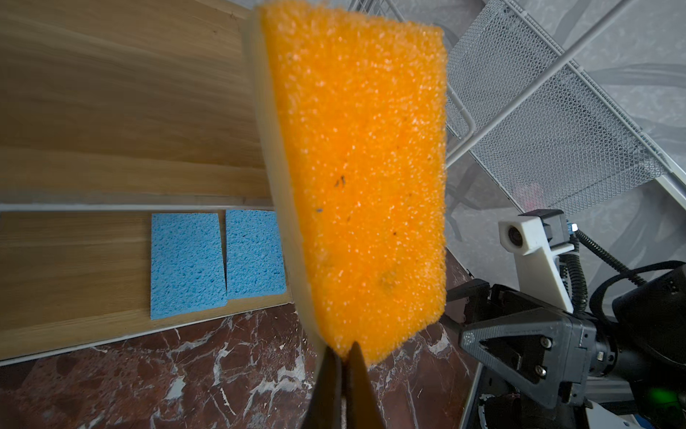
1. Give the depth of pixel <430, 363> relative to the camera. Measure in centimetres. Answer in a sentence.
Pixel <430, 363> appears at a camera distance of 43.9 centimetres.
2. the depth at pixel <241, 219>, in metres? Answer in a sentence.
From the lens, pixel <241, 219> is about 0.364 metres away.
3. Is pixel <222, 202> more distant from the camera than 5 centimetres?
yes
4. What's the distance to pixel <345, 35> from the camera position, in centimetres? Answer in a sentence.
The camera sees pixel <345, 35> at a depth of 6.9 centimetres.
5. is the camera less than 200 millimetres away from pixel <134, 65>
yes
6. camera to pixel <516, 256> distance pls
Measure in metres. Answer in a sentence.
Pixel <516, 256> sits 0.247 metres from the camera.
